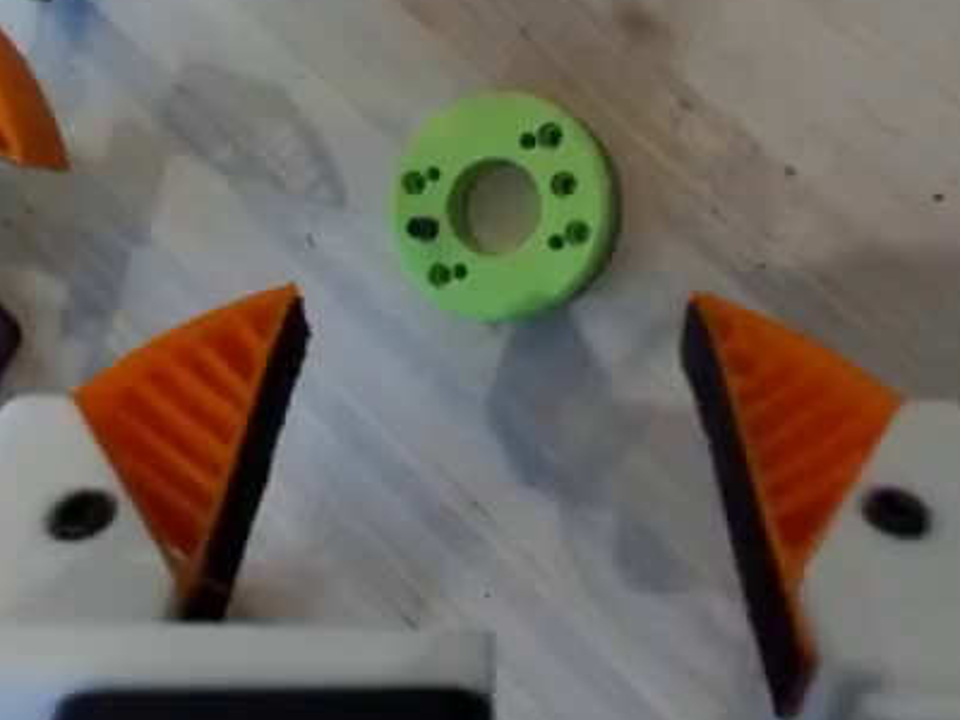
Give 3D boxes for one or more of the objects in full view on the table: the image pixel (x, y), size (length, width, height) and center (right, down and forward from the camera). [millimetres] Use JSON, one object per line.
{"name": "green round plastic disc", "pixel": [574, 234], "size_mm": [85, 85, 21], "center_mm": [10, -60, 343]}

